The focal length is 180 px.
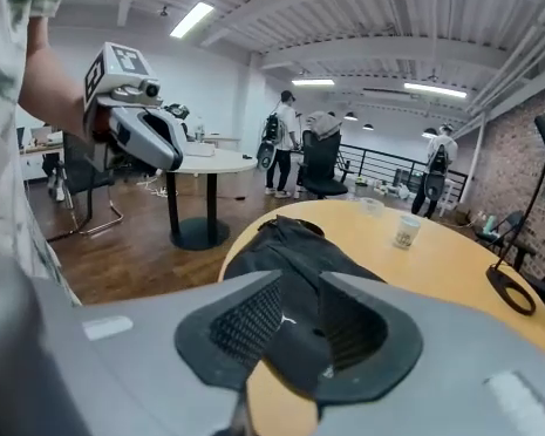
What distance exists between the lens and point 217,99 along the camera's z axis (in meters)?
3.436

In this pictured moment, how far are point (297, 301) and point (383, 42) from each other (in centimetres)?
346.0

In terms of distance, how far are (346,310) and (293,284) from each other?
0.701 ft

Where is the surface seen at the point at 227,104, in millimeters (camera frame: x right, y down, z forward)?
(-1120, -2576, 3615)

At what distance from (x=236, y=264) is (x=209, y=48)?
4.581 m

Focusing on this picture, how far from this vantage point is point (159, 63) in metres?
2.434

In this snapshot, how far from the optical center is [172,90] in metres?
2.855

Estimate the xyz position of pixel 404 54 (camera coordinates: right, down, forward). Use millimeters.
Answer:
(1855, -2323, 1441)

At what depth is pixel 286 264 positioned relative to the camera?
327mm

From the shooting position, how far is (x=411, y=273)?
14.28 inches

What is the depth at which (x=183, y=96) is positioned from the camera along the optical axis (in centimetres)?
303.2

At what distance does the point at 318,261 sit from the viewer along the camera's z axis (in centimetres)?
30.9

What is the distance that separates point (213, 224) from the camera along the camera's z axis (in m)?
1.577

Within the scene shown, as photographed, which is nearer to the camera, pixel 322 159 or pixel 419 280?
pixel 419 280

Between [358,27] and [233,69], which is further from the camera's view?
[233,69]

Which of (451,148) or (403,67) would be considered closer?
(451,148)

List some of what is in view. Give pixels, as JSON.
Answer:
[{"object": "metal railing", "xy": [387, 159]}]

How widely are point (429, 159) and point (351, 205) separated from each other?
8.184 ft
